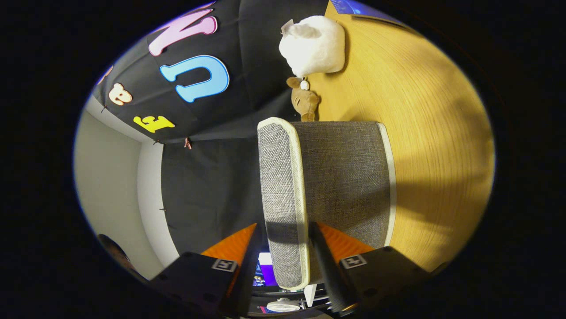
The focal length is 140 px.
[request] Report the depth value at the spot at (372, 109). Give it in millimeters. No need to be exact. Spell it out.
[reply] one hundred eighty-four millimetres
[request] Depth to the small brown plush toy at pixel (305, 103), please. Give it in millimeters. No need to be exact. Spell it out.
[reply] three hundred ninety-nine millimetres
[request] Of the spot at (402, 217) and the spot at (243, 135), is the latter farther from the camera? (yes/no)
[reply] yes
[request] In this picture, how far from the camera is the spot at (216, 233) (millimeters)? No need to be exact. Spell it out.
[reply] nine hundred seventy-six millimetres
[request] Could you estimate how far the grey fabric storage box at pixel (347, 177) is from the camera (millimeters)? No need to be exact. Spell it out.
[reply] one hundred forty-eight millimetres
[request] Kindly provide the distance between the spot at (366, 141) and the spot at (402, 217). Give it in millimeters. No need to be exact. Spell it out.
[reply] one hundred twenty-eight millimetres
[request] In the actual world, the small brown plush toy at pixel (305, 103) is how far from the grey fabric storage box at pixel (347, 177) (millimeters)? No need to be exact. Spell it out.
[reply] three hundred forty-two millimetres
